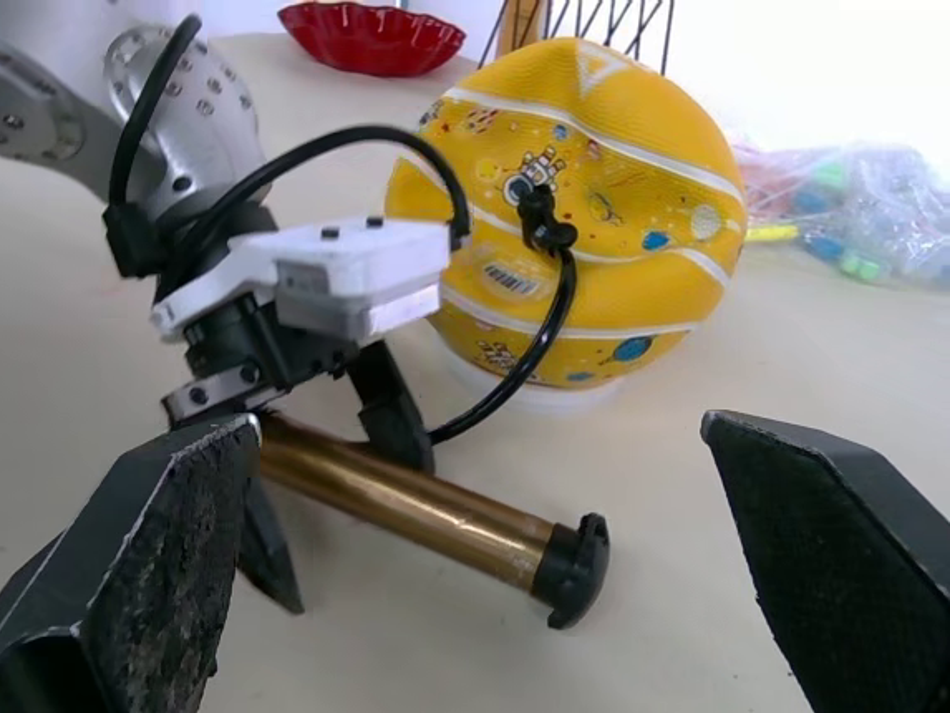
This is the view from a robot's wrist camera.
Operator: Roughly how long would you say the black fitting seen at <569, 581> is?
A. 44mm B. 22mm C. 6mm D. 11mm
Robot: A.
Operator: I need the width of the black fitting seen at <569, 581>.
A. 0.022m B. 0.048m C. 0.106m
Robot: A.
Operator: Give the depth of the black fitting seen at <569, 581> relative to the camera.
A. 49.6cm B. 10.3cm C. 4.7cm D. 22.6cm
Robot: D.
